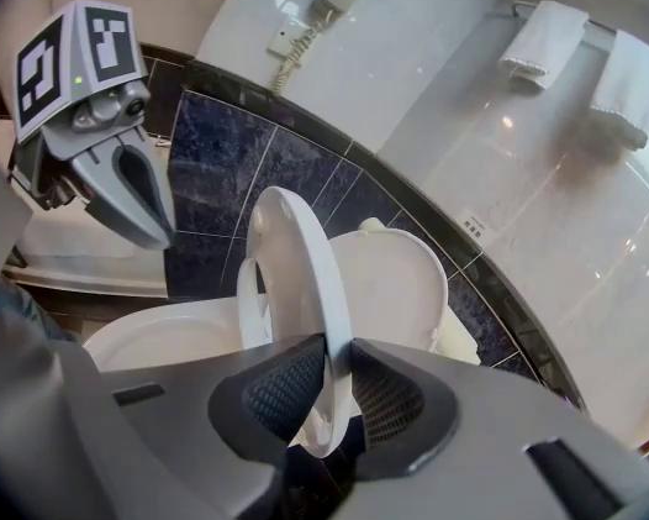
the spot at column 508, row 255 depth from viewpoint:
29.0 cm.
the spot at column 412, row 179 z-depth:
46.7 cm.
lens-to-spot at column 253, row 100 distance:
32.6 cm.
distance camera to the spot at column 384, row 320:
31.0 cm.
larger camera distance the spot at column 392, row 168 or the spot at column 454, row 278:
The spot at column 392, row 168.
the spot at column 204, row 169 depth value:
41.0 cm.
